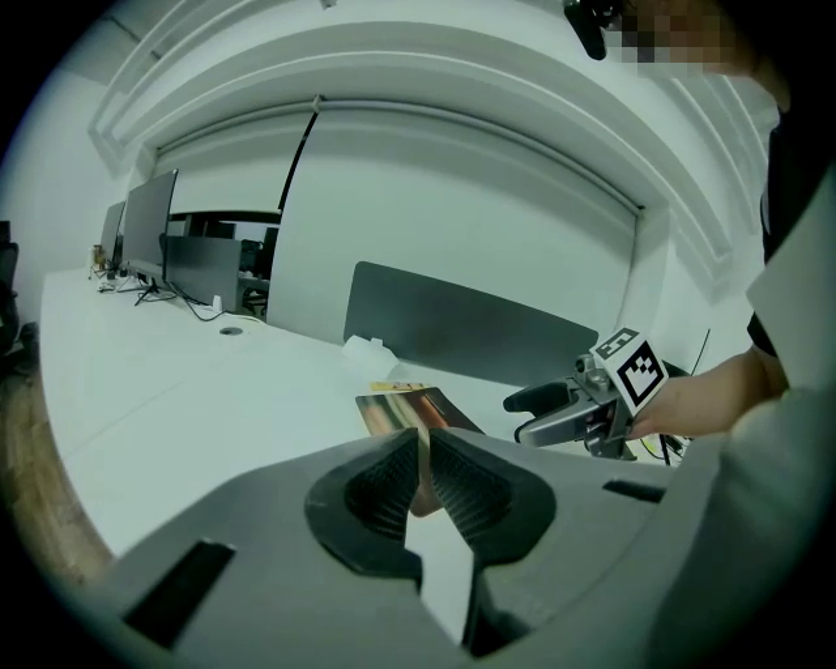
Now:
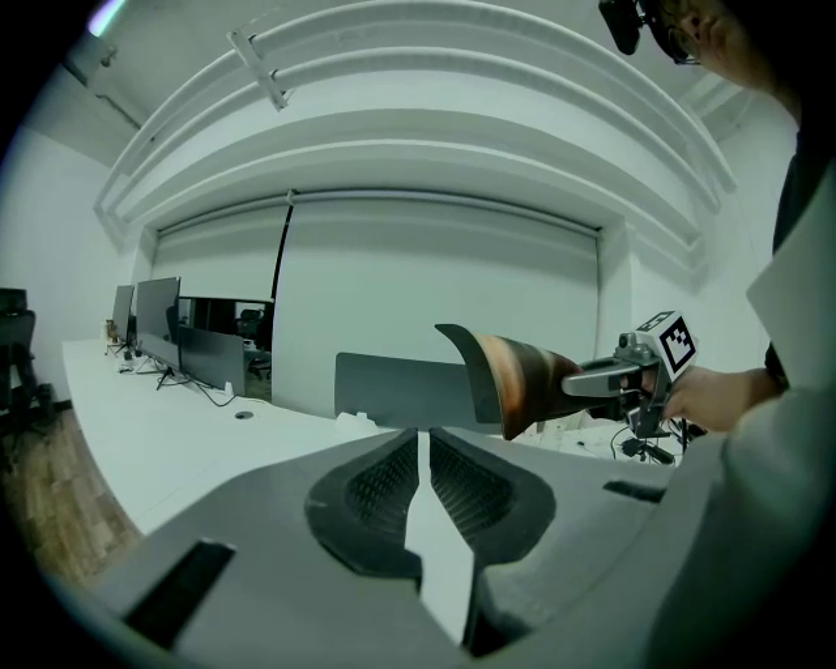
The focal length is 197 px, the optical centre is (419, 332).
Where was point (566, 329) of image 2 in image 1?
[593, 296]
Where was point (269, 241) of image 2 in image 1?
[286, 148]
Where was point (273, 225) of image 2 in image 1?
[293, 131]
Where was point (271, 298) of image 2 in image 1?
[278, 209]
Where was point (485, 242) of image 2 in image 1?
[531, 183]
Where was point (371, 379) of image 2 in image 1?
[394, 298]
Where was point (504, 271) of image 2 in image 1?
[546, 218]
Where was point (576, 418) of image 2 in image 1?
hidden
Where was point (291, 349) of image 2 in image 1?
[295, 268]
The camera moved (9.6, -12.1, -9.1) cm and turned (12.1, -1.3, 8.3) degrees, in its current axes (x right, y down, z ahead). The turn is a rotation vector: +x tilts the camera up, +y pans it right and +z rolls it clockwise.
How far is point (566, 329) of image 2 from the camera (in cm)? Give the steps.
Match in image 1: (593, 296)
Lens distortion: too large to triangulate
Depth ≈ 88.4 cm
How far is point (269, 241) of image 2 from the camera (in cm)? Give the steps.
Match in image 1: (286, 148)
Lens distortion: too large to triangulate
Depth ≈ 89.5 cm
